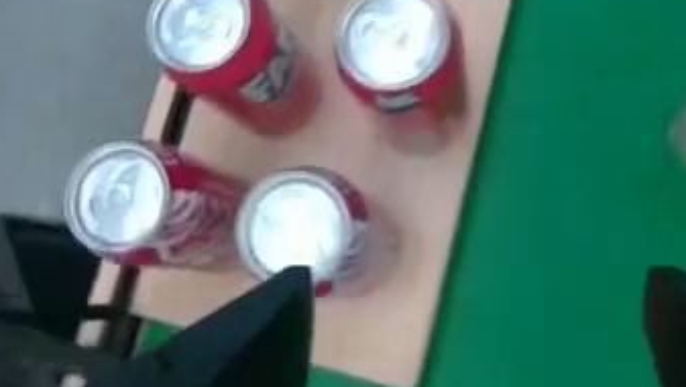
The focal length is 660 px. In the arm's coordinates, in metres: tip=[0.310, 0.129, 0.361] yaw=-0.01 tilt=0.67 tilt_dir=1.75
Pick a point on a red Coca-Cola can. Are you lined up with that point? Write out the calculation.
Red Coca-Cola can: pixel (224, 49)
Where the gripper would land if it went straight down: (517, 368)
Gap right in the image: about -0.131 m
Gap up in the image: about 0.144 m
Image right, in the arm's axes = (cos(yaw), sin(yaw)) = (cos(-0.01), sin(-0.01)) = (1.000, -0.010)
Image up, in the arm's axes = (-sin(yaw), cos(yaw)) = (0.010, 1.000)
Move = gap right * image right + gap up * image up = -0.131 * (1.000, -0.010) + 0.144 * (0.010, 1.000) = (-0.130, 0.145) m
Goal = tip + move = (0.310, 0.129) + (-0.130, 0.145) = (0.180, 0.274) m
Distance to move = sqrt((-0.130)^2 + 0.145^2) = 0.195 m
Lined up (within 0.02 m)? 0.195 >= 0.02, so no
